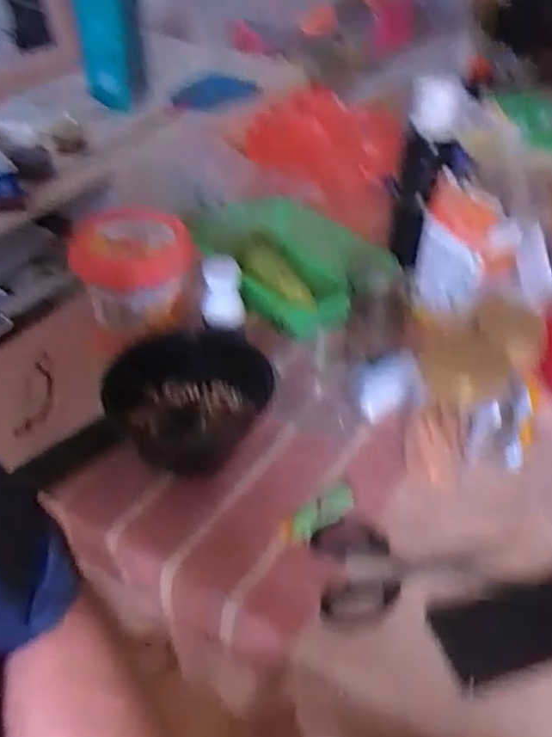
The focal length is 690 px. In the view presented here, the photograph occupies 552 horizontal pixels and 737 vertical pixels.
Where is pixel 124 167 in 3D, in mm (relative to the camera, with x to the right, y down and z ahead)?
(-227, -300, 1039)

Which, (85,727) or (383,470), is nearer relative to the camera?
(85,727)

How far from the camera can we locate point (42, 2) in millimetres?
1181

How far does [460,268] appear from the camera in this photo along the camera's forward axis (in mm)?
792

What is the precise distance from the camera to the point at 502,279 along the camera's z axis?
758 mm

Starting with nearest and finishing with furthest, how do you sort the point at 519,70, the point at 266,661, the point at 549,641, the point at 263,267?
1. the point at 549,641
2. the point at 266,661
3. the point at 263,267
4. the point at 519,70

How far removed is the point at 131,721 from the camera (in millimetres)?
340

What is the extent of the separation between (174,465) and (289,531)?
0.13 metres

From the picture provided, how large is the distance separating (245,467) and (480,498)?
238mm

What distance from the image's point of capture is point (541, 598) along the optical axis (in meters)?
0.57

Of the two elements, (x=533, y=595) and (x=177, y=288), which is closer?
(x=533, y=595)

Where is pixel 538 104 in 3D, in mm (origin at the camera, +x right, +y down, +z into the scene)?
(430, -432, 1150)

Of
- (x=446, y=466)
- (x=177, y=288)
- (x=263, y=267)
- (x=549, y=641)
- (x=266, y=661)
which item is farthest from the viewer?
(x=263, y=267)

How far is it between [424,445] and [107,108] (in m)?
0.78

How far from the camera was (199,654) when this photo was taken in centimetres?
64.0

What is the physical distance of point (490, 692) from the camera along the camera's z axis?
52.0 cm

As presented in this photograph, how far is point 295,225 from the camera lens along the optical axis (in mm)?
971

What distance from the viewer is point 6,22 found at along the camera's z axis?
118.2 cm

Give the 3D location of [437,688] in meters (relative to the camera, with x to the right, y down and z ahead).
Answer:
(0.125, 0.249, 0.528)

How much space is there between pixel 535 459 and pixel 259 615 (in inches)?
13.05

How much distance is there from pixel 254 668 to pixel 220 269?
1.374ft

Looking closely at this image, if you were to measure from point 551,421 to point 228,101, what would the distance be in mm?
752

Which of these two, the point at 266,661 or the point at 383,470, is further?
the point at 383,470
